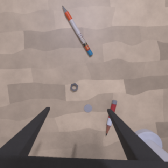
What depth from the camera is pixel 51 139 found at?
1.210 ft

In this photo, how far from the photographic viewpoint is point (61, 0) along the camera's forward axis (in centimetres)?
33.7

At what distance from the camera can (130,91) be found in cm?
38.1

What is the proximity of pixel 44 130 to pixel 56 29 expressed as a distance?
0.270 meters

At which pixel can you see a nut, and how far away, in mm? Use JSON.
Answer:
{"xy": [74, 89], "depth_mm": 355}

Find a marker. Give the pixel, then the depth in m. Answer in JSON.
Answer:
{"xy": [109, 121], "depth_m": 0.370}

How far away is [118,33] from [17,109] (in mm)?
337

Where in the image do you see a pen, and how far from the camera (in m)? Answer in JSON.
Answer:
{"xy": [77, 31], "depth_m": 0.339}

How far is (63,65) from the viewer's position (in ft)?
1.160

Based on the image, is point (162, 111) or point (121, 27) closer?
point (121, 27)

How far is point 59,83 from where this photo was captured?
1.170ft

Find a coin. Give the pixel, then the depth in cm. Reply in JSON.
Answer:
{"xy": [88, 108], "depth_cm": 37.0}

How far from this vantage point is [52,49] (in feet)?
1.136

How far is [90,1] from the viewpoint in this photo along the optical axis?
0.346m

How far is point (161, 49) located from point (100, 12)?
191 millimetres

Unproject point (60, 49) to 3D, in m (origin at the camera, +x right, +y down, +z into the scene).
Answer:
(-0.063, -0.089, 0.349)

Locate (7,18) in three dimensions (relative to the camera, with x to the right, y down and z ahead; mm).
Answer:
(-193, -165, 327)

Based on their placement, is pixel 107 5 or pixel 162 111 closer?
pixel 107 5

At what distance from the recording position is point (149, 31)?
1.215 feet

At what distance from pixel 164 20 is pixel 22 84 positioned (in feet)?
1.348
